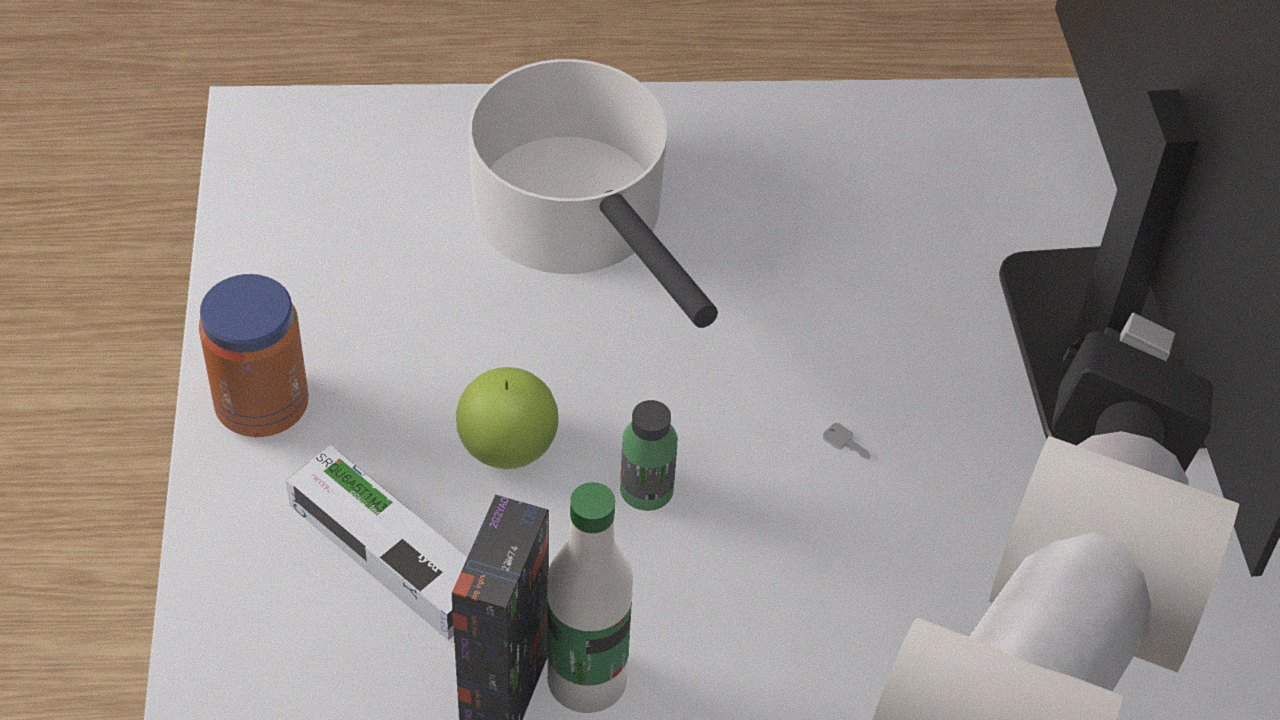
> Is the bottle located at (589, 607) set back farther from the camera than pixel (544, 56)? (Y/N)
N
> Give me the range from the camera to the box located at (379, 535). (in centimetres)
About 165 centimetres.
> Between pixel (587, 57) and pixel (261, 223), which is further from where the shot was taken?
Looks like pixel (587, 57).
> How far does the camera sit from pixel (970, 214)? (in centimetres)
About 193 centimetres.
